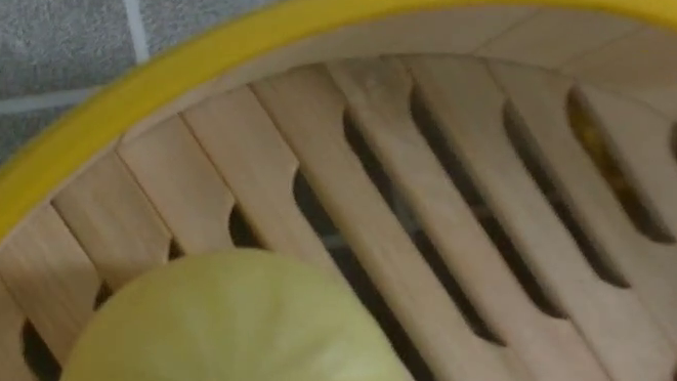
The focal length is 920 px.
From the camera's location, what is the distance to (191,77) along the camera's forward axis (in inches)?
5.76

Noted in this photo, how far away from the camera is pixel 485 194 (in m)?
0.191

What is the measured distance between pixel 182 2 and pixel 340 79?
0.048 meters

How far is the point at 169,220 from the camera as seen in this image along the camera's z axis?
0.174 meters

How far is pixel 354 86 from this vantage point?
0.187 meters

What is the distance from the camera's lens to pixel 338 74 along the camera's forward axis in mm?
185

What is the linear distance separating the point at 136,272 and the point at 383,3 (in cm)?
6.5

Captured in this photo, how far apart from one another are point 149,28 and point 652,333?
0.411 feet

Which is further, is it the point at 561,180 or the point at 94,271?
the point at 561,180

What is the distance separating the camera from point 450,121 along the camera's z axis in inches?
7.46

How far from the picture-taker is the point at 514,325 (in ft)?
0.615

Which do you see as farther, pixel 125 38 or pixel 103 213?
pixel 125 38

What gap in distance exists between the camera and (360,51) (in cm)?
18.0

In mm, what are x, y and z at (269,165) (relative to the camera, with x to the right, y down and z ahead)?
(-13, -5, 181)

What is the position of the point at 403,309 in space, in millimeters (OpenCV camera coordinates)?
(13, 23, 182)

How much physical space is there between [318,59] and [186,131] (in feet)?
0.094

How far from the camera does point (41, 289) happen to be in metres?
0.160

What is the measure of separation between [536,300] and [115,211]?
0.285 feet

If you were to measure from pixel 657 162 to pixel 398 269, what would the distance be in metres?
0.060

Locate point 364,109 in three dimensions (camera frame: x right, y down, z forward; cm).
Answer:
(0.5, -1.6, 18.6)
